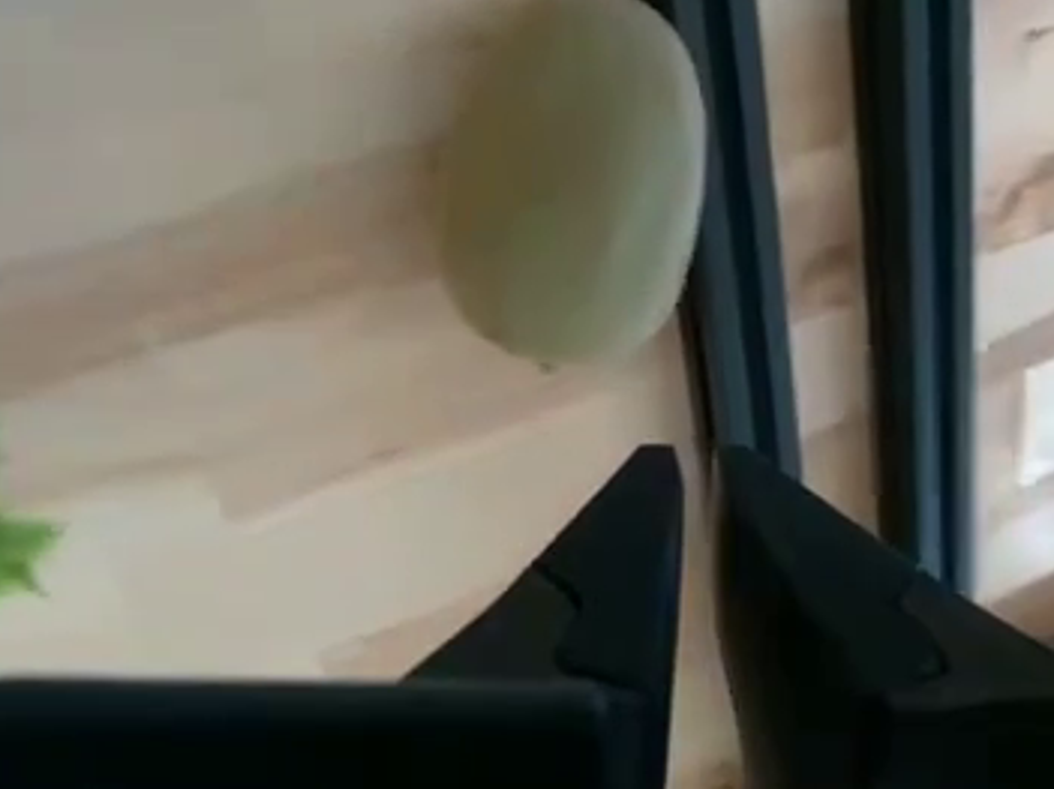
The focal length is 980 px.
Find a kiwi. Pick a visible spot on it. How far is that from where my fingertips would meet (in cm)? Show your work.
Where the fingertips would meet: at (699, 484), depth ≈ 10.9 cm
Kiwi: at (578, 178), depth ≈ 18.8 cm
Forward = object depth − fingertip depth = 18.8 − 10.9 = 7.9 cm
Right of the fingertips ≈ -1.6 cm
Down from the fingertips ≈ -4.5 cm
Distance = √(forward² + right² + down²) = √(7.9² + (-1.6)² + (-4.5)²) = 9.2 cm
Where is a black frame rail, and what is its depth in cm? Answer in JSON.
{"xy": [728, 133], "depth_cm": 22.0}
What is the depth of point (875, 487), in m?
0.287
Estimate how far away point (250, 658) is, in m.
0.231
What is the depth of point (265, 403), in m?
0.212
